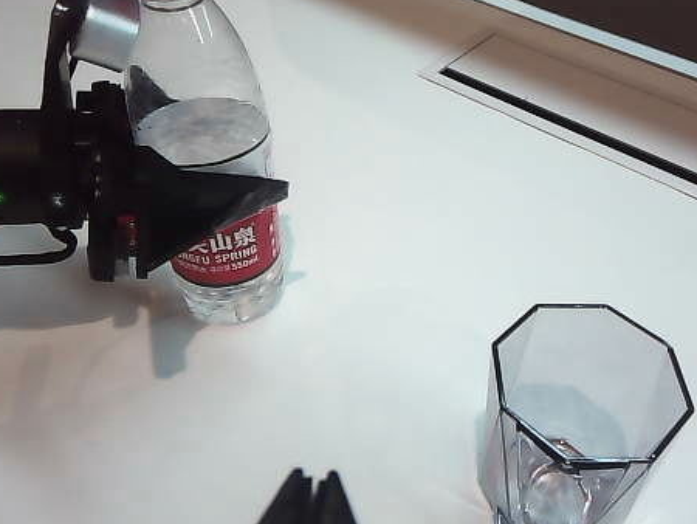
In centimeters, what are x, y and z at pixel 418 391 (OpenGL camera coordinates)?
(4.1, -7.5, -40.9)

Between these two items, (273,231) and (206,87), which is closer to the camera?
(206,87)

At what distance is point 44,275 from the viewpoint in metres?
0.483

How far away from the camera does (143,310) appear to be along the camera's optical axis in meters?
0.459

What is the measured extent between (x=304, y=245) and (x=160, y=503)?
0.193 m

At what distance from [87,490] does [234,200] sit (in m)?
0.170

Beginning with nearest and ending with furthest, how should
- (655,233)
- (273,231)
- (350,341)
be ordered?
(273,231)
(350,341)
(655,233)

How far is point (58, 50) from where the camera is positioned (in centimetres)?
30.3

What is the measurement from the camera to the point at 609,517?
0.305 m

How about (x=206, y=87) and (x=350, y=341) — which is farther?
(x=350, y=341)

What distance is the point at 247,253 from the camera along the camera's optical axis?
393 mm

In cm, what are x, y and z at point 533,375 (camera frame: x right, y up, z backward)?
(9.1, -5.6, -34.5)

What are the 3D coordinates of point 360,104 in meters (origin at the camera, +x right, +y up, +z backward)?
(0.010, 0.138, -0.613)

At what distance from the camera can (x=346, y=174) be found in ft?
1.795

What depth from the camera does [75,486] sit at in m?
0.379

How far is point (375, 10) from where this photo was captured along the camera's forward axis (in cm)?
73.2

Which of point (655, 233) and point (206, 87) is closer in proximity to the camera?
point (206, 87)

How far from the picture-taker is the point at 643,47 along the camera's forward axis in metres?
0.637

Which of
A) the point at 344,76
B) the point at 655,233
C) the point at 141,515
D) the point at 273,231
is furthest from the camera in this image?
the point at 344,76

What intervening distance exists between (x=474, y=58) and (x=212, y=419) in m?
0.431

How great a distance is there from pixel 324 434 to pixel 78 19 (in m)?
0.240

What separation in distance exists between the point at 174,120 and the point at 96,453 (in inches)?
7.35

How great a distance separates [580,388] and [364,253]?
0.185m
